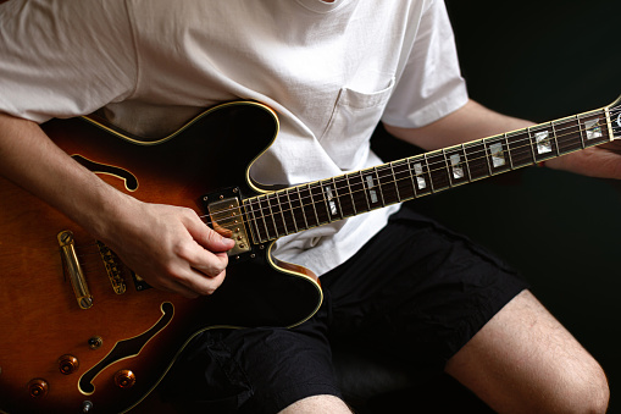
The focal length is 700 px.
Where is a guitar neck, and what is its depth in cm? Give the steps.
Location: (423, 176)
Edge pixels: (248, 224), (617, 121)
Span in pixels = sqrt((617 - 248)^2 + (224 - 121)^2) = 383 px
Physical span ≈ 47.0 cm
Distance from the camera = focal length * physical span / span in pixels = 700 * 47.0 / 383 = 85.9 cm
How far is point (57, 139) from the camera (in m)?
0.820
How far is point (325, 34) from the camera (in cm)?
86.7
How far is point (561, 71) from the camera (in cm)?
108.5
